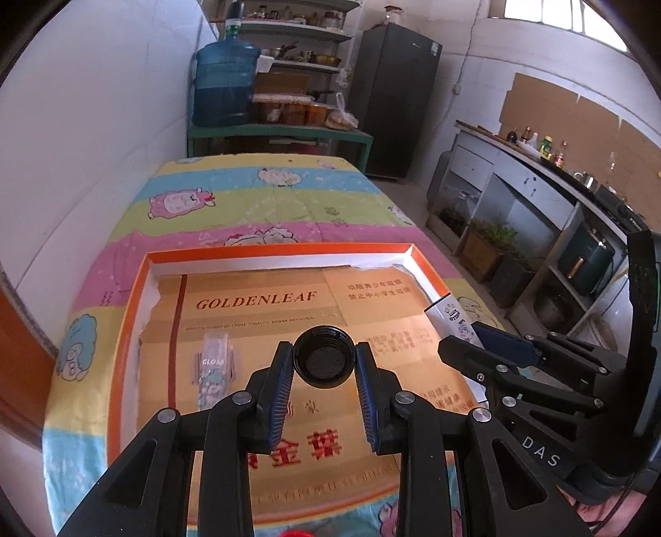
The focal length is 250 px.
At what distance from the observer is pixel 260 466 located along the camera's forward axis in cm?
13.0

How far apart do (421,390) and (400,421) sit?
0.136m

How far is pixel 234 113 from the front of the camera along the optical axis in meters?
0.828

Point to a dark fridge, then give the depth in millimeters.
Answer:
(393,103), 1699 millimeters

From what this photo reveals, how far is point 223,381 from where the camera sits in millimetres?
148

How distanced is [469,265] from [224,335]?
143.4cm

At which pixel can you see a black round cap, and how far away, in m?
(324, 358), 0.123 m

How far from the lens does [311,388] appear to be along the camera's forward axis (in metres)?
0.177

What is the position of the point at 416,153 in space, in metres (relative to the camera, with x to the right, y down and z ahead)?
(0.885, -1.268, 2.153)

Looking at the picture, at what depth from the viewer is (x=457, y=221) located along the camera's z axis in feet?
4.639

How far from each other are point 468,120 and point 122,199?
2295 millimetres

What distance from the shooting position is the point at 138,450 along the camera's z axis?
4.6cm

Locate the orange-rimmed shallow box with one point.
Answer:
(132, 298)

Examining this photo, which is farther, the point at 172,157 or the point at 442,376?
the point at 172,157

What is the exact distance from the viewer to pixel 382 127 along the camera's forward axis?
1.840 metres

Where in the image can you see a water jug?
(225, 83)

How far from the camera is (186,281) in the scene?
0.758 feet

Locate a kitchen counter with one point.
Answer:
[537,174]

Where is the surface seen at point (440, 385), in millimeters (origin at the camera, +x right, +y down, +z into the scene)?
(100, 89, 195)

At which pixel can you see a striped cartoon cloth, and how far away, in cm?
(256,198), 38.8 cm

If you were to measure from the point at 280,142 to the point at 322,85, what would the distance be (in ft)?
2.857

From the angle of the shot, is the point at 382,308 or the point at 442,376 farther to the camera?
the point at 382,308

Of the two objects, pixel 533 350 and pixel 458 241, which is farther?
pixel 458 241
